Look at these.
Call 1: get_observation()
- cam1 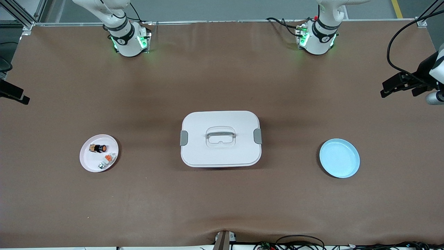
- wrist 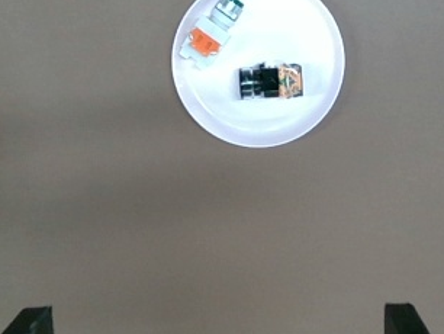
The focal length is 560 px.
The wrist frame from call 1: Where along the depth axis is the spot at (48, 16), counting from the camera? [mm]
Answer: About 619 mm.
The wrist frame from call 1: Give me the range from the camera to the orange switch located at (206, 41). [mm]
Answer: About 579 mm.
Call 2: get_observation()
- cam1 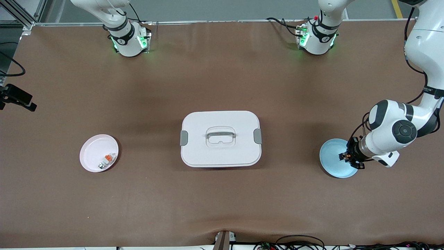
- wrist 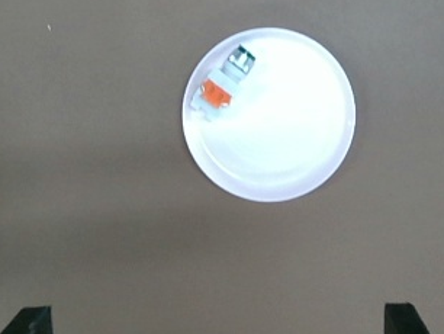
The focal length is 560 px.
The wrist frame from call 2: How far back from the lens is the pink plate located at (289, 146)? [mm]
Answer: About 615 mm.
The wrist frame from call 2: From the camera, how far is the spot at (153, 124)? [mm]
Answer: About 625 mm.
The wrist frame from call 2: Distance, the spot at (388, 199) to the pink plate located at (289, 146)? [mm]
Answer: About 125 mm.
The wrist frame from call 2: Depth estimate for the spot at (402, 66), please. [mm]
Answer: About 594 mm.
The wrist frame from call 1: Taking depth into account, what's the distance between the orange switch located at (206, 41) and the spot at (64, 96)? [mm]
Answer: About 180 mm.
